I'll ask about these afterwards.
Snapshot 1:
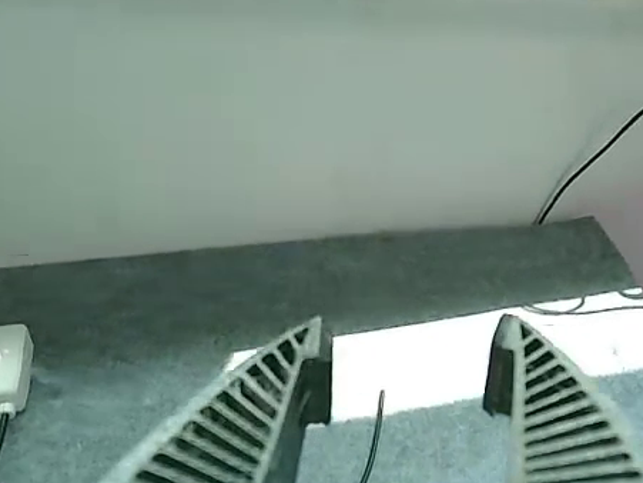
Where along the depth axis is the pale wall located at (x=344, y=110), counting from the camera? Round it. around 45 cm
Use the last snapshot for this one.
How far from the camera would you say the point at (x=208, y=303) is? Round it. around 50 cm
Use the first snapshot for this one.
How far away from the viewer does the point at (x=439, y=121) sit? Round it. around 48 cm
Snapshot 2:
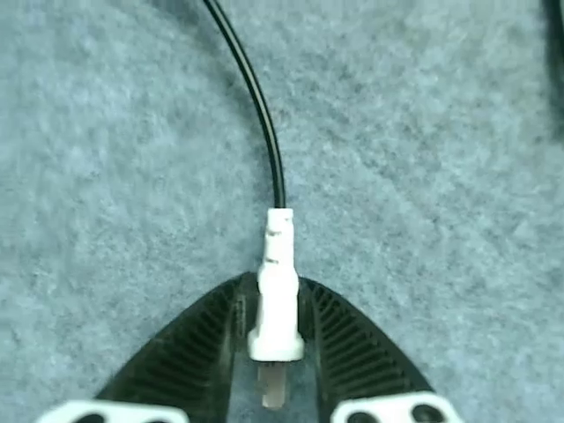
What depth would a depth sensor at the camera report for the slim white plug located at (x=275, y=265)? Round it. around 11 cm
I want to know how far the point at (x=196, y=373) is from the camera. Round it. around 9 cm
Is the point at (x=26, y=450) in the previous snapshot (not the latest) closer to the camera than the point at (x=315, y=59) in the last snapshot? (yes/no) no
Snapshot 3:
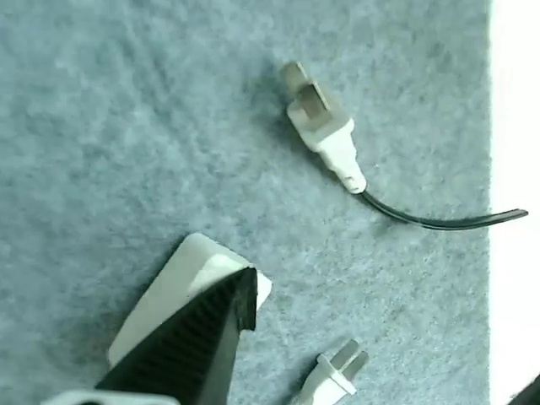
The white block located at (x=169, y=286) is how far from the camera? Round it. around 11 cm
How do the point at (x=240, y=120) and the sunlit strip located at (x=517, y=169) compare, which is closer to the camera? the point at (x=240, y=120)
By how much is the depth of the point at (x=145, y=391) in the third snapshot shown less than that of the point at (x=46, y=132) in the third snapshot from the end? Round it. 35 cm
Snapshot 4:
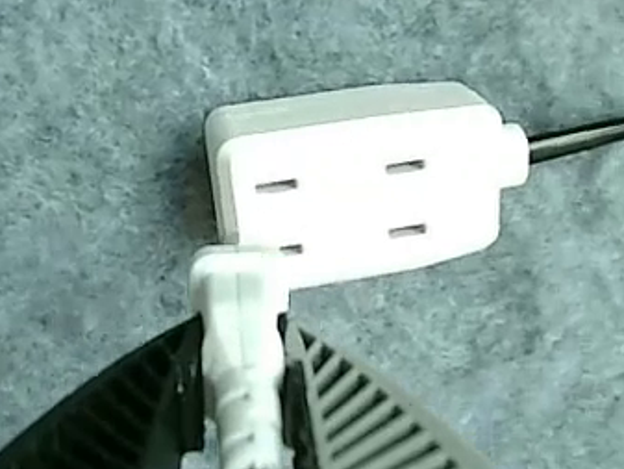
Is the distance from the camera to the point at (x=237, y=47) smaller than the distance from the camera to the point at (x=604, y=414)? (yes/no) yes
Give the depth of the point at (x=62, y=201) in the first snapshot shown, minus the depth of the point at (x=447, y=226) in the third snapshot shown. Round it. 30 cm
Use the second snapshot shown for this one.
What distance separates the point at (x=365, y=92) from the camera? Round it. around 12 cm
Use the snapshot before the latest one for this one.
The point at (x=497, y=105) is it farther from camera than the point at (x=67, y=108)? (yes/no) yes
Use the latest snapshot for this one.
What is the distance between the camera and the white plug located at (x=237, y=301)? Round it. around 13 cm
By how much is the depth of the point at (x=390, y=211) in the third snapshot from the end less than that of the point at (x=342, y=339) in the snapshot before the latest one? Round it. 5 cm
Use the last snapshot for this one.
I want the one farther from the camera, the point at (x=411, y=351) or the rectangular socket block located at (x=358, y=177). the point at (x=411, y=351)
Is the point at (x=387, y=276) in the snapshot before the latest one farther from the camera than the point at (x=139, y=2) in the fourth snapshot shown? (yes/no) yes
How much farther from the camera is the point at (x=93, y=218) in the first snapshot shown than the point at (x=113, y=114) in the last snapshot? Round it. 34 cm
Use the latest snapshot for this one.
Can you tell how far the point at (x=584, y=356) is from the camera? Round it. around 19 cm
